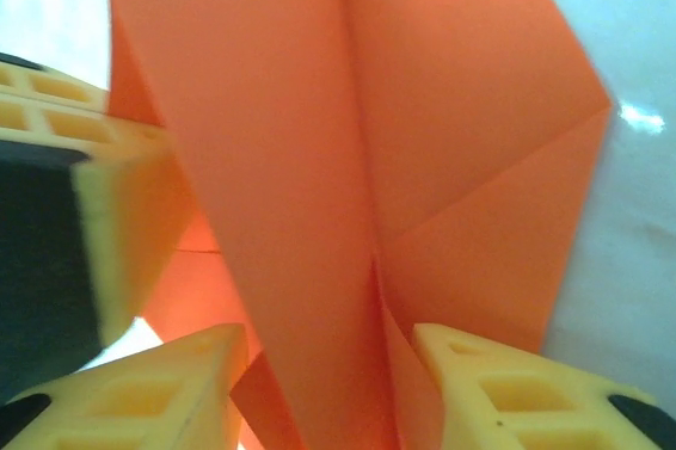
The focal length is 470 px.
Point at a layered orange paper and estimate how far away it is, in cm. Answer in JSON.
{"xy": [381, 103], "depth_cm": 9.9}
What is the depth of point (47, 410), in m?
0.06
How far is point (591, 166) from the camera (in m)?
0.08
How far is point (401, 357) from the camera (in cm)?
9.6
